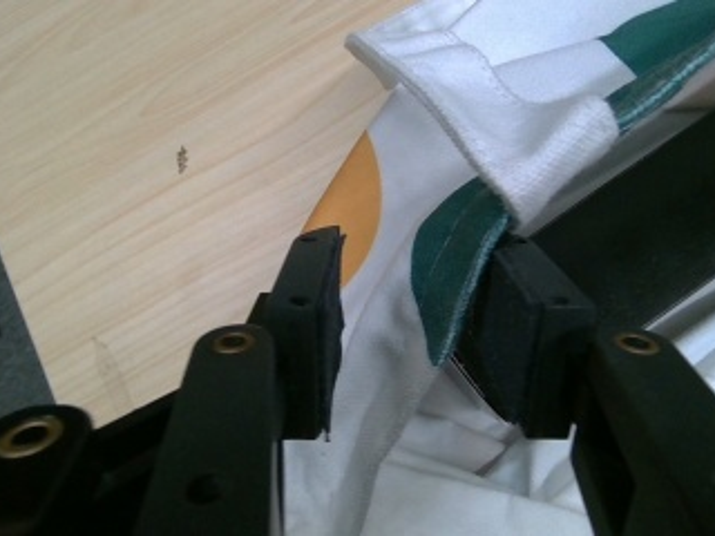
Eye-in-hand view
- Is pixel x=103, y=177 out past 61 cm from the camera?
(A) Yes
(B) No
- B
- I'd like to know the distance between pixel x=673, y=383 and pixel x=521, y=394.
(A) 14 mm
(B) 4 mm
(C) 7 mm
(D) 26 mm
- D
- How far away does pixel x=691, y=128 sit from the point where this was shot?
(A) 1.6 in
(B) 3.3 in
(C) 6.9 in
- C
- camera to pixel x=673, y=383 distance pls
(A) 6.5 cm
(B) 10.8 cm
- A
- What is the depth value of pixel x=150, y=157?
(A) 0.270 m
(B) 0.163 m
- A
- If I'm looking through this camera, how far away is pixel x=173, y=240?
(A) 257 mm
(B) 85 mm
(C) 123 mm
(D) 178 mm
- A
